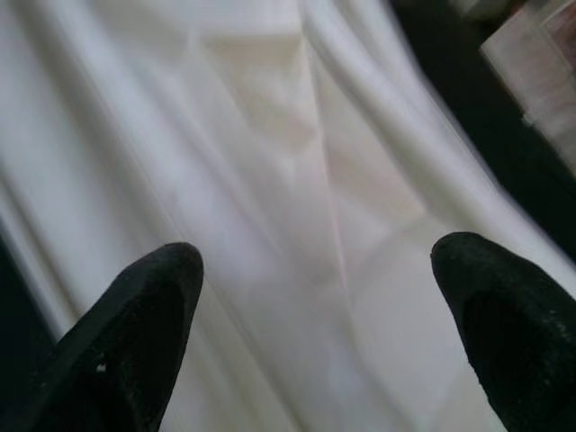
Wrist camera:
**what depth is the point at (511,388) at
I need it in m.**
0.069 meters

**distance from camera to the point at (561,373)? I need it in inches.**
2.3 inches

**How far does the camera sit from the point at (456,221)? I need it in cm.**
23.0 centimeters

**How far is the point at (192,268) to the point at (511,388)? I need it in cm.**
7.4 centimeters

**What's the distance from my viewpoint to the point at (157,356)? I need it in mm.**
74 millimeters

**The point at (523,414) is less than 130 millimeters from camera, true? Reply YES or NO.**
YES

